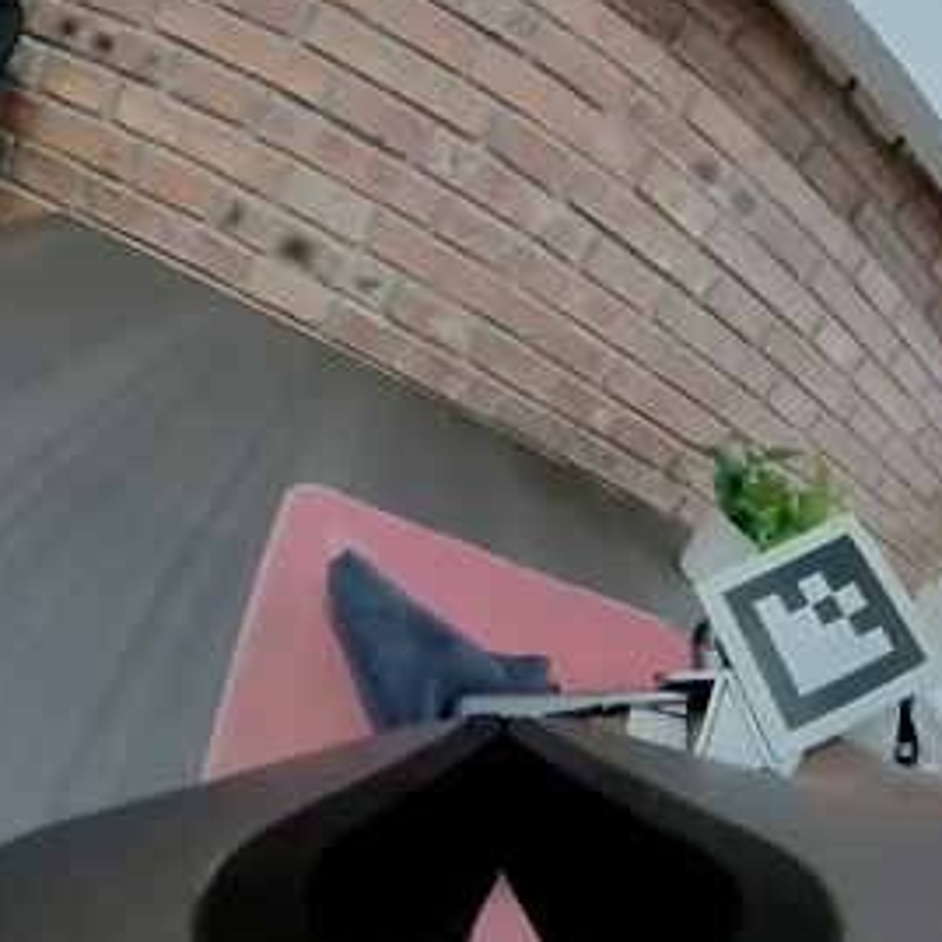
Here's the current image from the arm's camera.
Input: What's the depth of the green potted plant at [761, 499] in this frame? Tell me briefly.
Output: Looks like 640 mm.
